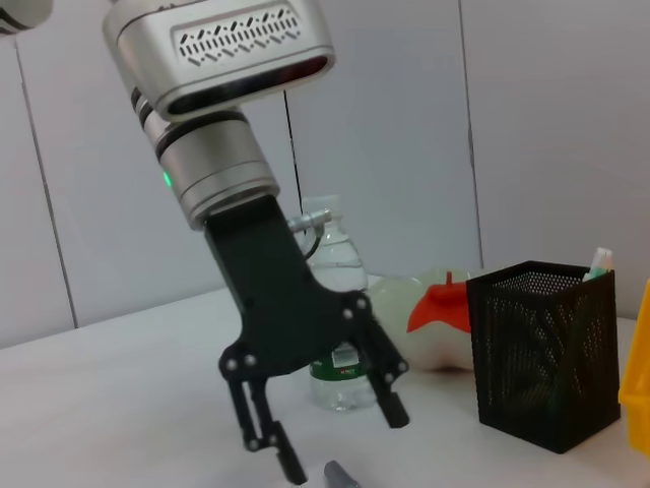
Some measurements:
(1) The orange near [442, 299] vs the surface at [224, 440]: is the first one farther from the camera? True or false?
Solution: True.
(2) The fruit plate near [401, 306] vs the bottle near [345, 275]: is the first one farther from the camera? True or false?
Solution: True.
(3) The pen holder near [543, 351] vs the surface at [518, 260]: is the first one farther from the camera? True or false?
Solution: False.
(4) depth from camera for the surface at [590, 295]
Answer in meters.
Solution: 0.41
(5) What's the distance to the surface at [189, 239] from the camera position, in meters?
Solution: 0.98
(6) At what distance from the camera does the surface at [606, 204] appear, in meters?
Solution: 0.63
